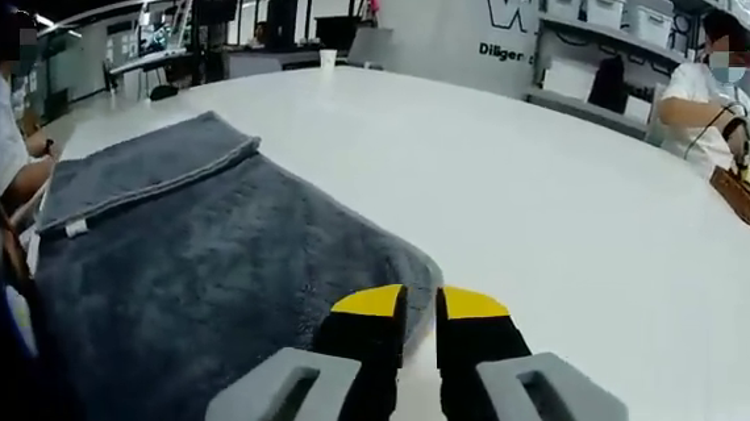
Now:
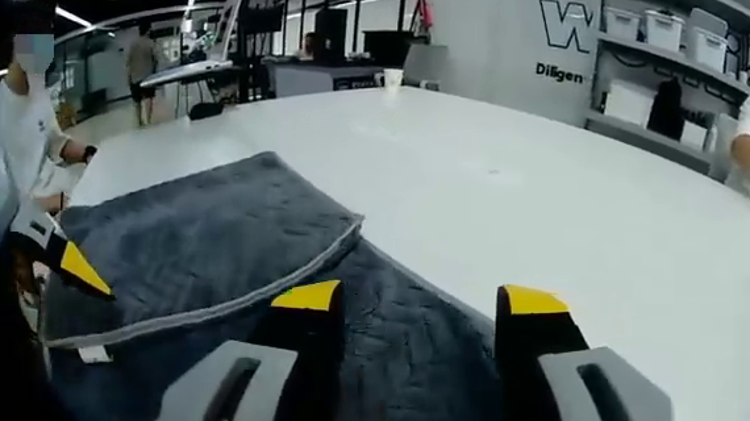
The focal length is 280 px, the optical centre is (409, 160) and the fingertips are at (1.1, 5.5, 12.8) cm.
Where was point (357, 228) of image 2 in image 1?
[252, 144]
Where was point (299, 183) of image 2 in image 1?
[225, 127]
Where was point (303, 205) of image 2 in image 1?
[224, 138]
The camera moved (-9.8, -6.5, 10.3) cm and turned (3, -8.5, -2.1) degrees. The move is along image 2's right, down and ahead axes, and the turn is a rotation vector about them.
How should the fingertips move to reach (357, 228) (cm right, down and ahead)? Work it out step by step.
In image 1: (252, 144)
Lens distortion: too large to triangulate
Estimated depth ≈ 21.8 cm
Right of the camera ≈ -4.2 cm
Down from the camera ≈ 5.5 cm
From the fingertips = (right, down, depth) - fingertips = (-4.2, 5.5, 21.8) - (1.1, 5.5, 12.8) = (-5.3, 0.0, 9.0) cm
Between the fingers? no
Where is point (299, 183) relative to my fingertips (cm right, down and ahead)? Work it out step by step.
In image 1: (225, 127)
Lens distortion: too large to triangulate
Estimated depth ≈ 29.9 cm
Right of the camera ≈ -12.5 cm
Down from the camera ≈ 2.7 cm
From the fingertips = (right, down, depth) - fingertips = (-12.5, 2.7, 29.9) - (1.1, 5.5, 12.8) = (-13.6, -2.8, 17.1) cm
Between the fingers? no
